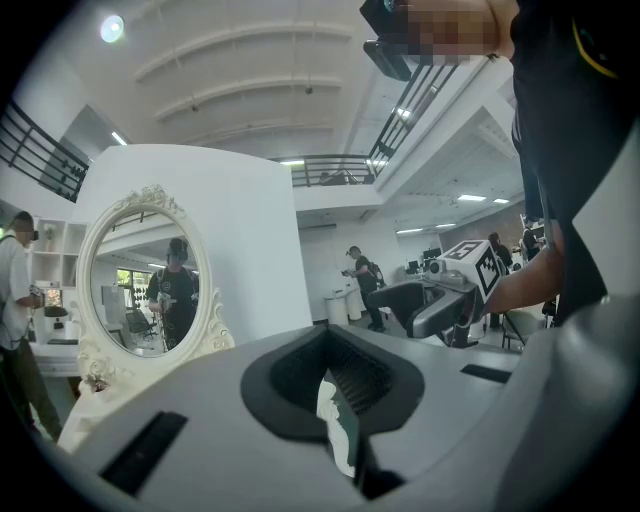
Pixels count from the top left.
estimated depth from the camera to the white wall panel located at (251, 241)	939 mm
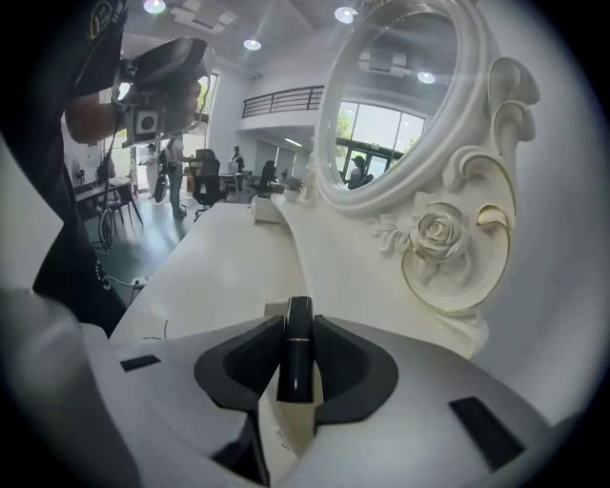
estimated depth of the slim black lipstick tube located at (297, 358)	91 mm
